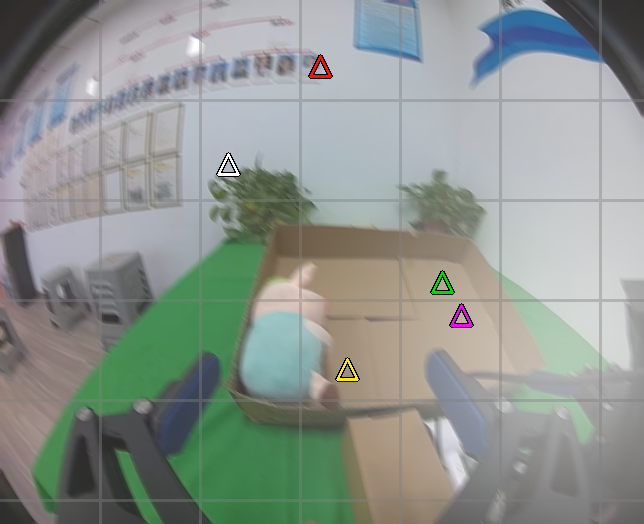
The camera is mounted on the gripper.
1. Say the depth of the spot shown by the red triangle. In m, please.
1.088
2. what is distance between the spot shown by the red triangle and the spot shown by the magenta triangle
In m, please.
1.493
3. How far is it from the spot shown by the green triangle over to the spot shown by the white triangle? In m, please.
1.326
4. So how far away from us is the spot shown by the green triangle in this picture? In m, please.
0.589
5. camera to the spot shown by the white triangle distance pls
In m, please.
1.318
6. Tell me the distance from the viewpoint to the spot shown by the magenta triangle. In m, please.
0.500
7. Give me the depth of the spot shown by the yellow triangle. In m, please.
0.392
